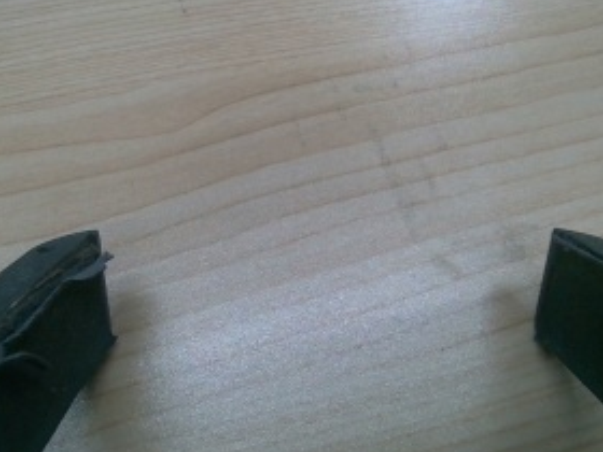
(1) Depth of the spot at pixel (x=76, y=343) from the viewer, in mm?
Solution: 74 millimetres
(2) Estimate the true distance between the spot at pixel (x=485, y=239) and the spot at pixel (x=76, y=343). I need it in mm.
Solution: 89 millimetres
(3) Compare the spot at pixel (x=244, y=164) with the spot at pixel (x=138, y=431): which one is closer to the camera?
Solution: the spot at pixel (x=138, y=431)
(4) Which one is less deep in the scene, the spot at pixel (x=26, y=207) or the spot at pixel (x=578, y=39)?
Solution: the spot at pixel (x=26, y=207)
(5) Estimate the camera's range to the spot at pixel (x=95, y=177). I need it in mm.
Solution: 113 millimetres
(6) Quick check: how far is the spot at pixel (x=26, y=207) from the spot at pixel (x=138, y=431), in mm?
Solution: 60 millimetres
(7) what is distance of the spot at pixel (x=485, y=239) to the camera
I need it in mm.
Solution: 111 millimetres
